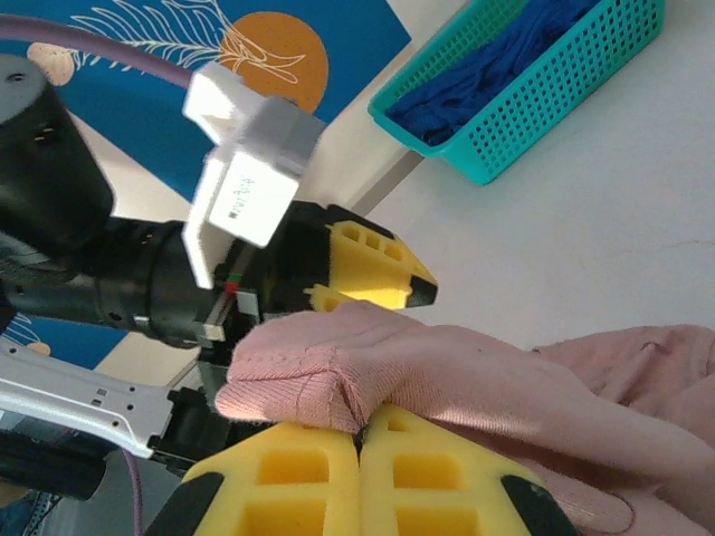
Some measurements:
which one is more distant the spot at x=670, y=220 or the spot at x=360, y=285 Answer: The spot at x=670, y=220.
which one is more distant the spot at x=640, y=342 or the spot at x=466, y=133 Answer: The spot at x=466, y=133.
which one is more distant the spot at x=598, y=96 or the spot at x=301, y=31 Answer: The spot at x=301, y=31.
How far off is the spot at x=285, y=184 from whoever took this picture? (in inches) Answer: 5.8 inches.
